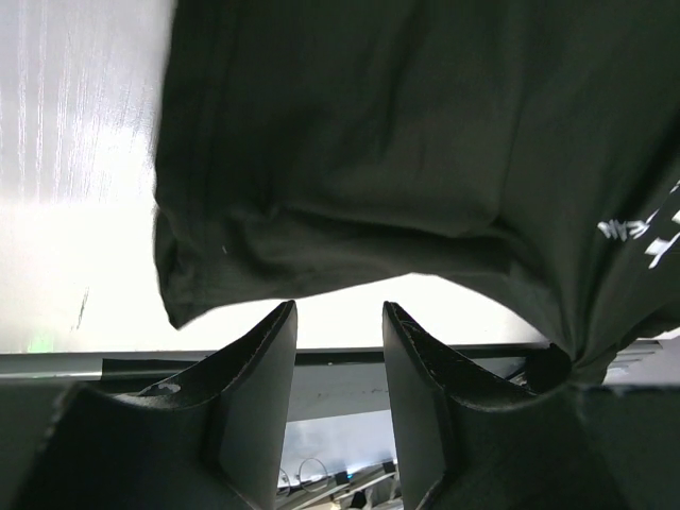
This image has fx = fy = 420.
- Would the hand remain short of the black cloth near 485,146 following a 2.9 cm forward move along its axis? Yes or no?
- Yes
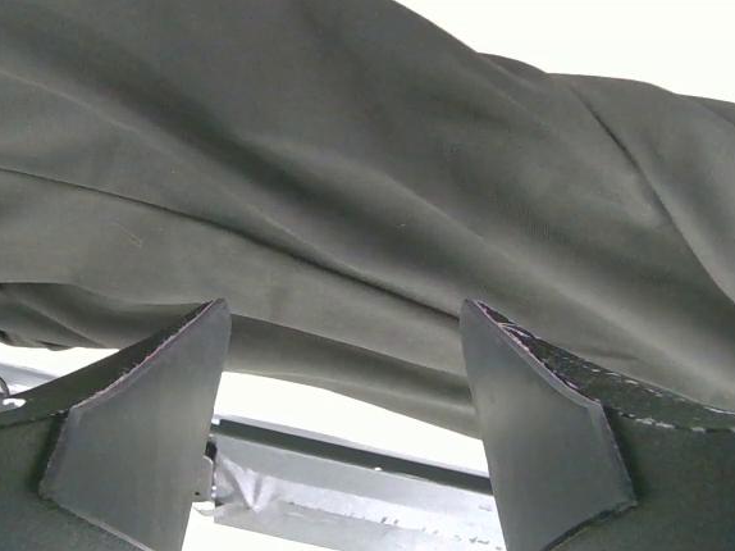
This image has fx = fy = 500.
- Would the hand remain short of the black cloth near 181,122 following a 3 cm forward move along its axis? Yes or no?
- Yes
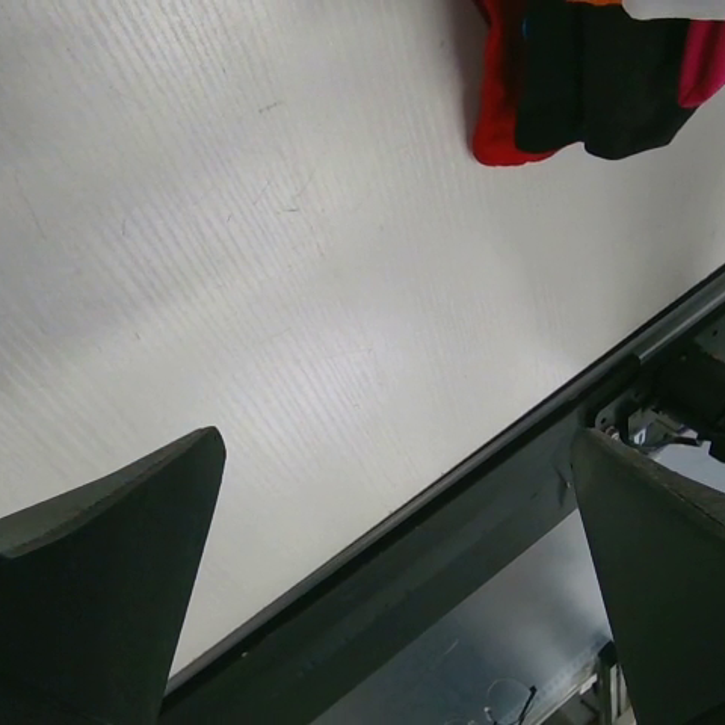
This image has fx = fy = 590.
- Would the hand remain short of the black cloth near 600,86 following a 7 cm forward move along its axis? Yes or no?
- Yes
